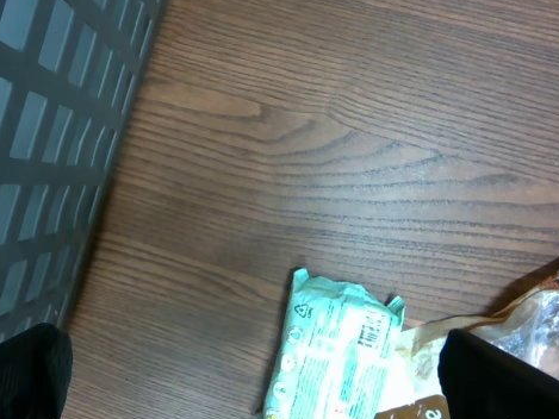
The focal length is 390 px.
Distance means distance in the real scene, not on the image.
Measured point to point, pixel (60, 60) and pixel (268, 381) are 246 mm apart.
Comparing pixel (60, 60) and pixel (268, 381), the more distant object is pixel (268, 381).
As the crow flies, pixel (262, 181) to pixel (384, 118) is 98 mm.
Going straight from pixel (291, 338) to pixel (516, 257) covers 169 mm.
